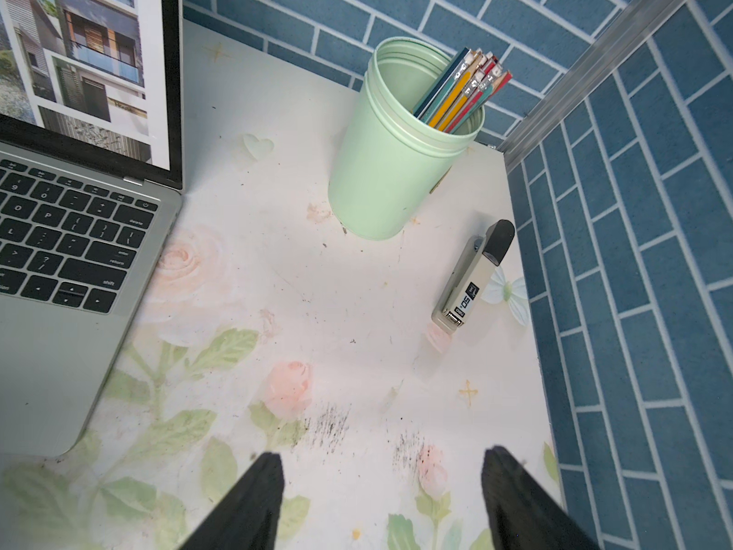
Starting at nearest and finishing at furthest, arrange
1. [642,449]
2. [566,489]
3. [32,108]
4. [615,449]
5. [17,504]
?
[17,504], [32,108], [642,449], [615,449], [566,489]

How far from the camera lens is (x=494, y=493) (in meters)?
0.08

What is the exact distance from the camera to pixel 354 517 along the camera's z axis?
0.861ft

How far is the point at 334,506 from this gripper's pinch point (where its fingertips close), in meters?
0.22

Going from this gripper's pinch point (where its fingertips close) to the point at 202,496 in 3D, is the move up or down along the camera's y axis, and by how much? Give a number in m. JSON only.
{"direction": "down", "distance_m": 0.104}

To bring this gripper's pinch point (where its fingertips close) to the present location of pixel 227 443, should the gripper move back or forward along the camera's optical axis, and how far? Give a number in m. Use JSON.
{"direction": "forward", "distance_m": 0.160}

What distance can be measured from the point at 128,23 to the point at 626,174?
1.747ft

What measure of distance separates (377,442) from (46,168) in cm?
37.3

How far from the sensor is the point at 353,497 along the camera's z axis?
26.8cm

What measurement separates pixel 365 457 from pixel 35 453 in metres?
0.24

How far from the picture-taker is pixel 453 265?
1.361 feet

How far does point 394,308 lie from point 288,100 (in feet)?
0.96

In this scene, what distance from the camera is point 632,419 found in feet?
1.10

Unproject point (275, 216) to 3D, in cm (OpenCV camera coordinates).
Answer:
(-10.1, -6.0, 34.7)

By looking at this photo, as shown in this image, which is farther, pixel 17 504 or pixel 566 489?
pixel 566 489

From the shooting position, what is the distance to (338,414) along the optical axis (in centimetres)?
29.1

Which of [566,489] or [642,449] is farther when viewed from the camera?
[566,489]

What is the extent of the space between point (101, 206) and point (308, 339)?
21.3cm

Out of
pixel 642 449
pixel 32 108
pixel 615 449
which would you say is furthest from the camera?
pixel 615 449

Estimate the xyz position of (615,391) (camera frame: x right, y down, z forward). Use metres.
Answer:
(0.299, 0.130, 0.356)

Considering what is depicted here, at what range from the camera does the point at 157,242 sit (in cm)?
28.7

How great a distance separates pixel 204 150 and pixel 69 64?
0.12m

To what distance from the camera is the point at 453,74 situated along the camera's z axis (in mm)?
268

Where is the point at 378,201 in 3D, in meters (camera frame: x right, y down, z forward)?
(0.013, -0.071, 0.326)

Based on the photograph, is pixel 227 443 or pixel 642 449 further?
pixel 642 449

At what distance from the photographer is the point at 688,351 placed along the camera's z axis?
0.30 m

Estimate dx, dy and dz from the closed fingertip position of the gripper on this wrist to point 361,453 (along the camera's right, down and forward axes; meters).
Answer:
(-0.008, 0.102, 0.191)
